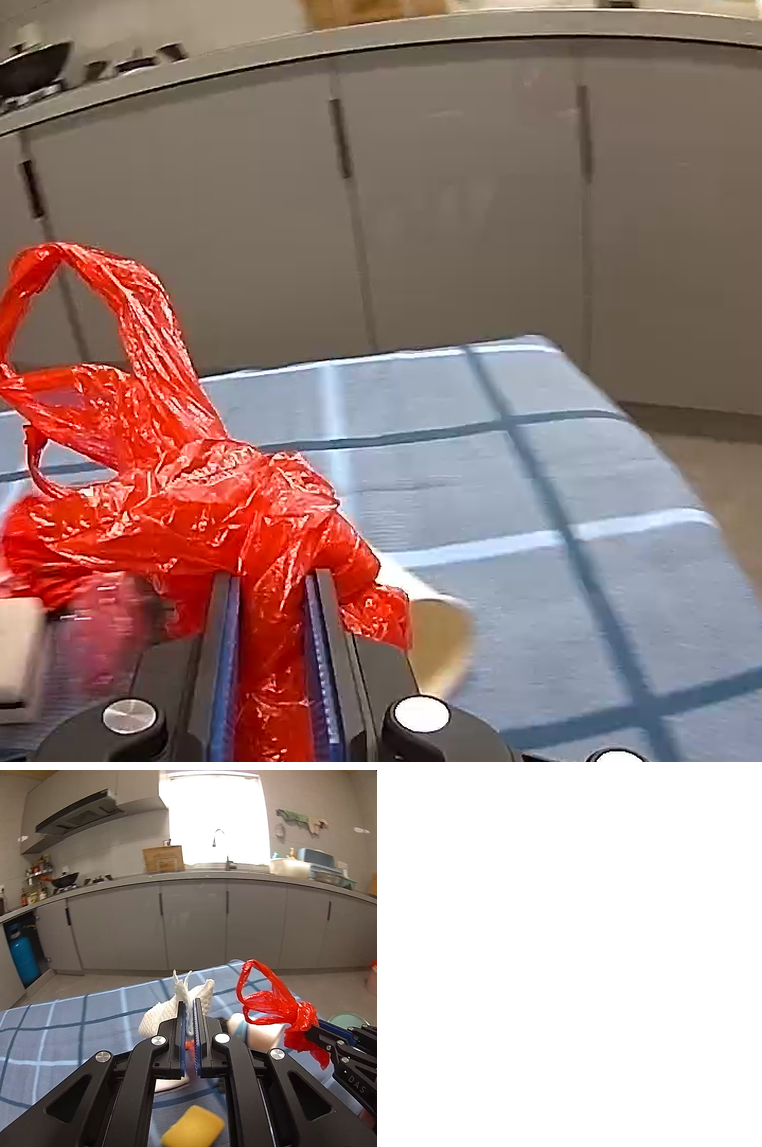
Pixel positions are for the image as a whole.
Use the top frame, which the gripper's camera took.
Relative to the camera, pixel x=80, y=58 is deeper than the knotted red plastic bag at x=178, y=498 by 164.8 cm.
Relative to the camera, pixel x=195, y=177 is deeper than pixel x=654, y=131 by 30.1 cm.
Relative to the camera, pixel x=349, y=272 is deeper than pixel x=322, y=671 by 115.9 cm.
The real-world distance between pixel x=599, y=313 and the knotted red plastic bag at x=178, y=498 is approximately 110.2 cm.
As far as I can tell, pixel x=135, y=173 is 128.5 cm from the camera.
The camera is separated from pixel x=599, y=313 by 112.4 cm.
As the crow flies, pixel x=322, y=671 to pixel x=80, y=58 is 221.0 cm.
Measured in 3D, the distance from pixel x=349, y=272 to pixel x=135, y=173 is 51.6 cm.
